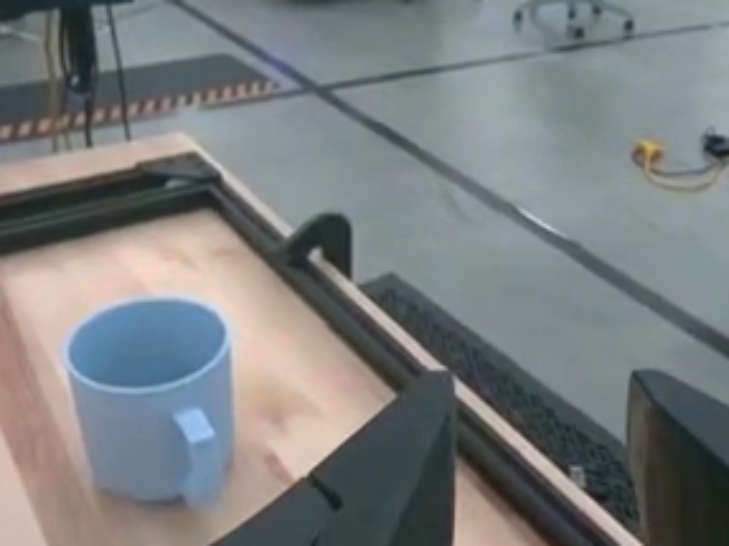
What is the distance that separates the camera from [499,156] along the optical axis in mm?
2946

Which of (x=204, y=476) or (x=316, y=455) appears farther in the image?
(x=316, y=455)

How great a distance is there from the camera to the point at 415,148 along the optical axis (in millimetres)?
2997

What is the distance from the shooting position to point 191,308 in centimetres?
49.6

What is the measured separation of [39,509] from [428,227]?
208.4 cm

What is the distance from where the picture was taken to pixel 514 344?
2.009 meters

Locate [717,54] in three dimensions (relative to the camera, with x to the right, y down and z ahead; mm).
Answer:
(1817, -1126, 4030)

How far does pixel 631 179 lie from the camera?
111.06 inches

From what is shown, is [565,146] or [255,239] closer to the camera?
[255,239]

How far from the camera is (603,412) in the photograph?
5.885ft

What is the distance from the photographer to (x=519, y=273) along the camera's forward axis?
2.285m

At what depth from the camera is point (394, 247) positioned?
7.911 ft

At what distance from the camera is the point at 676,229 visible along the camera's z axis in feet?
8.209

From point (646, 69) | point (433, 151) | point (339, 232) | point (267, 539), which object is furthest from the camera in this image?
point (646, 69)

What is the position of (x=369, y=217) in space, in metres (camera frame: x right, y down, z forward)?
(0.023, -0.174, 2.575)

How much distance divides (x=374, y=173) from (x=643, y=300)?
1.050 metres

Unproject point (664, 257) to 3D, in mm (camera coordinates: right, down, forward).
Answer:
(893, -45, 2364)

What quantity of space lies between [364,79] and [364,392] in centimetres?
314.3

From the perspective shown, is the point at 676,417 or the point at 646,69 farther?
the point at 646,69

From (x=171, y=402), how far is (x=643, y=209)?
2.423 metres

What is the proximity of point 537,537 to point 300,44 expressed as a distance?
3.756m

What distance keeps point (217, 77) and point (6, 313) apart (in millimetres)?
3058

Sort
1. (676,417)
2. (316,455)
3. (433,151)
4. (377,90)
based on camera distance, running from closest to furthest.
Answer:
1. (676,417)
2. (316,455)
3. (433,151)
4. (377,90)
